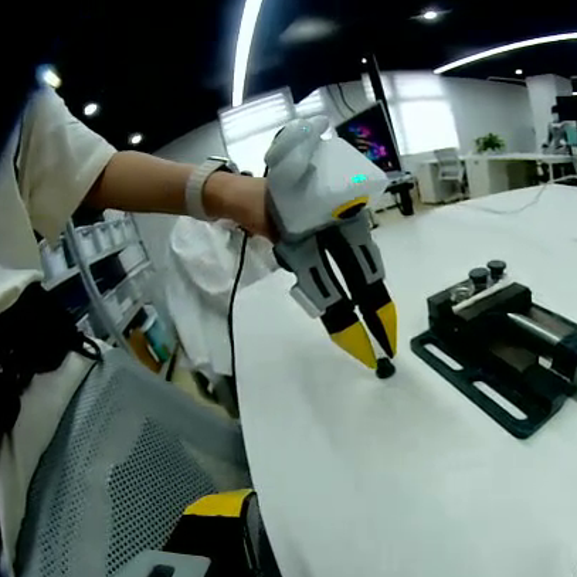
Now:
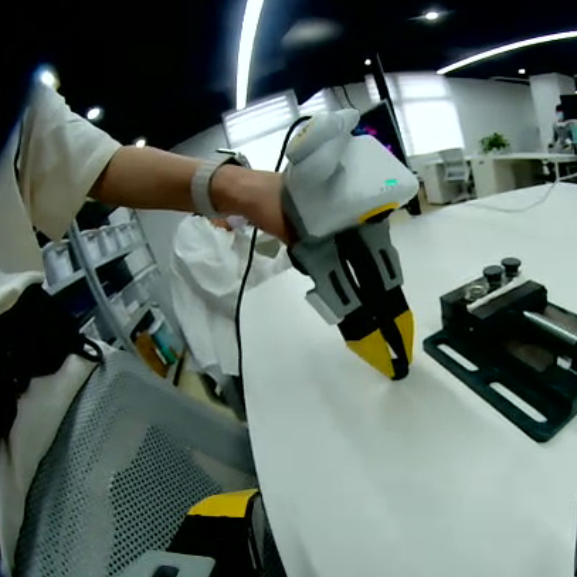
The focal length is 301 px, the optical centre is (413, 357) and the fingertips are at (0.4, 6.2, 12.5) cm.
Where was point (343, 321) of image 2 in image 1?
[325, 313]
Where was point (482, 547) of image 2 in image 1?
[467, 541]
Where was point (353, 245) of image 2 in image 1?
[334, 242]
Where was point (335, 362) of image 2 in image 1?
[322, 358]
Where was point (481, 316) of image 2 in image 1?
[466, 318]
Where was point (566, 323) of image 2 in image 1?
[549, 325]
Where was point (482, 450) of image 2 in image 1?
[466, 447]
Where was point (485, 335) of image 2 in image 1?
[470, 335]
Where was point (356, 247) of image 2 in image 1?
[337, 243]
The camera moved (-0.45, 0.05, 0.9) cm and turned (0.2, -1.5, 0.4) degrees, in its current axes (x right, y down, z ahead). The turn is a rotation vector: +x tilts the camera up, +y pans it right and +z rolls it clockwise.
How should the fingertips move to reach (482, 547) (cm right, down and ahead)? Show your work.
Match in image 1: (467, 541)
Lens distortion: too large to triangulate
Depth by eye ≈ 13.7 cm
Right of the camera ≈ 3.8 cm
Down from the camera ≈ 10.4 cm
From the fingertips = (right, down, depth) - fingertips = (3.8, 10.4, 13.7) - (0.4, 6.2, 12.5) = (3.4, 4.2, 1.2) cm
Would closing now pinch that exact spot? no
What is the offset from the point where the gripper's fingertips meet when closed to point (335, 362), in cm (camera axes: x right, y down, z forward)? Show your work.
Match in image 1: (322, 358)
Lens distortion: small
With the camera's turn undone = (322, 358) rotated by (-0.2, 1.5, -0.4) degrees = (331, 360)
Disparity in x = 331 - 335 = -4 px, too small to triangulate
Depth by eye ≈ 30.2 cm
Right of the camera ≈ -8.1 cm
Down from the camera ≈ 0.5 cm
From the fingertips = (right, down, depth) - fingertips = (-8.1, 0.5, 30.2) - (0.4, 6.2, 12.5) = (-8.5, -5.7, 17.7) cm
Would closing now pinch that exact spot? no
